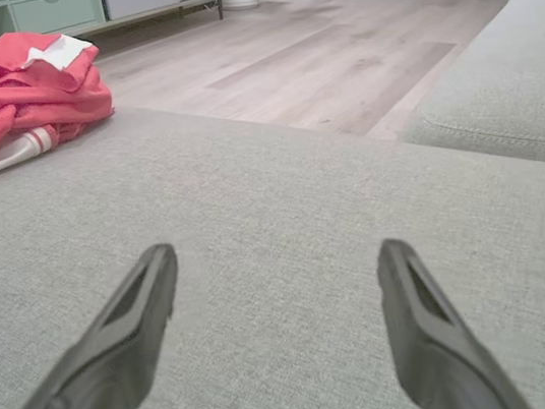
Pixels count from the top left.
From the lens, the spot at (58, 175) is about 41.0 cm away.
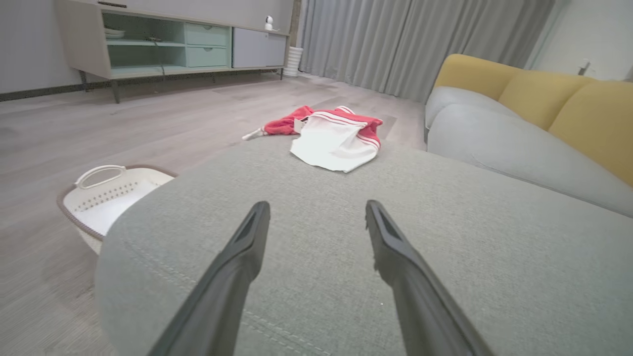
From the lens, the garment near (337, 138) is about 39.4 cm away.
